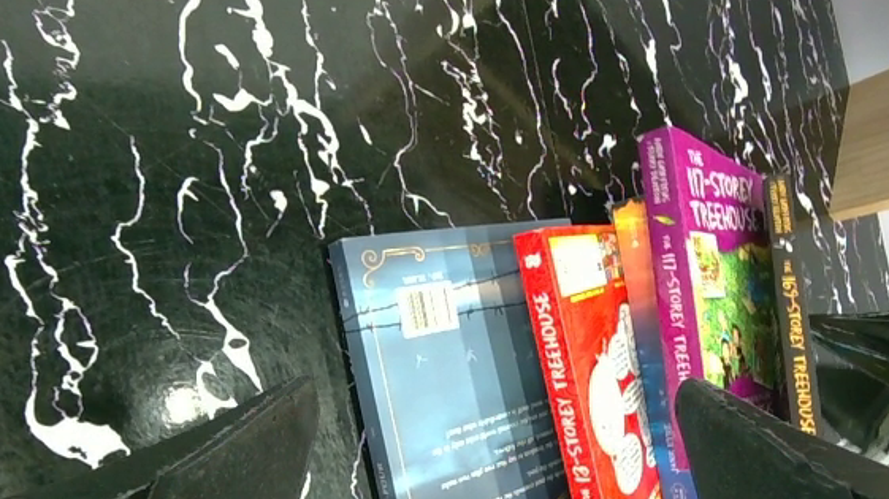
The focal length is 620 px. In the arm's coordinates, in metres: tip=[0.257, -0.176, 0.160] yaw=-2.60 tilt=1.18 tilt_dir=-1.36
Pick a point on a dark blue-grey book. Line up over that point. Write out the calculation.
Dark blue-grey book: at (469, 479)
Going straight down, the gripper lands at: (284, 409)
Error right in the picture ≈ 0.086 m
Error up in the picture ≈ -0.030 m
Picture right, in the arm's axes = (cos(yaw), sin(yaw)) = (cos(-2.60), sin(-2.60)) = (-0.857, -0.516)
Picture up, in the arm's axes = (-sin(yaw), cos(yaw)) = (0.516, -0.857)
Move = error right · picture right + error up · picture up = 0.086 · (-0.857, -0.516) + (-0.030) · (0.516, -0.857) = (-0.089, -0.019) m
New position = tip + move = (0.257, -0.176) + (-0.089, -0.019) = (0.168, -0.195) m
Distance to move = √((-0.089)² + (-0.019)²) = 0.091 m
Lined up already (within 0.02 m)? 0.091 ≥ 0.02, so no
